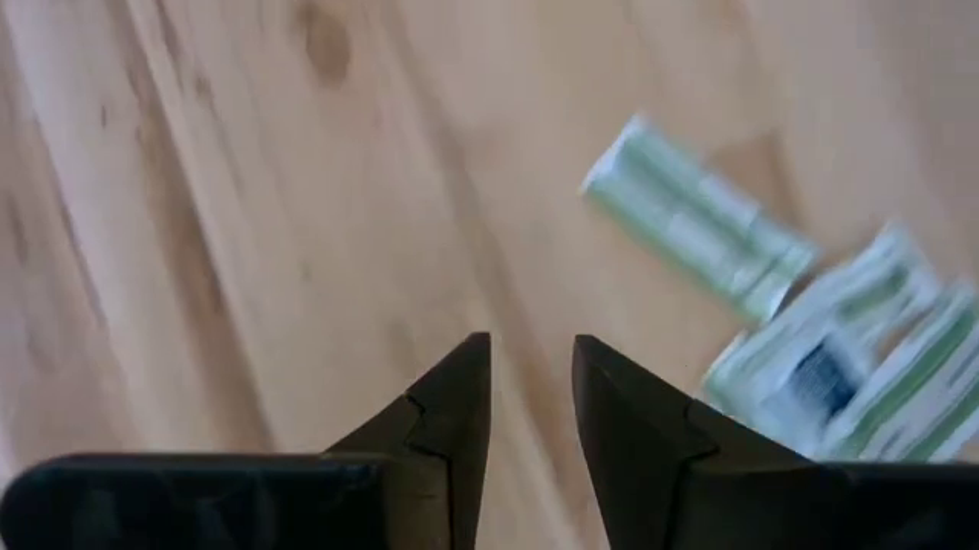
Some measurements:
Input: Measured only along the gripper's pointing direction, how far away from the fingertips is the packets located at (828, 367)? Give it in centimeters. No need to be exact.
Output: approximately 6 centimeters
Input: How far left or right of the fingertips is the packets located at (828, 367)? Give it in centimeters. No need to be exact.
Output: 11 centimeters right
